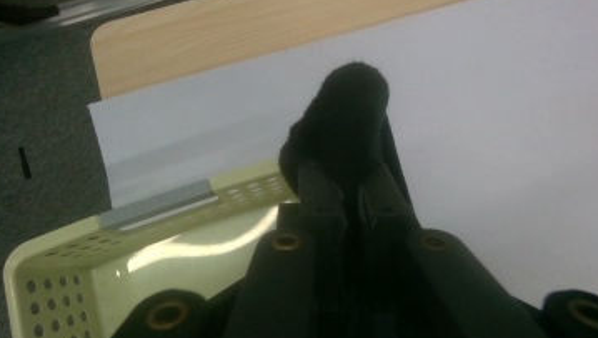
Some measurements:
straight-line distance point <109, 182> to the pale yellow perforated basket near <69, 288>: 9.7 centimeters
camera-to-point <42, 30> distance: 110.6 centimeters
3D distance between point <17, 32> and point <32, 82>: 17.7 centimeters
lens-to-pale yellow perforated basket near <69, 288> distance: 28.6 centimeters
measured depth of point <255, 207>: 32.8 centimeters
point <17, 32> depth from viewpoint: 110.4 centimeters
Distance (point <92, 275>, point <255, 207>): 15.2 centimeters
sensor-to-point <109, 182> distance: 33.8 centimeters
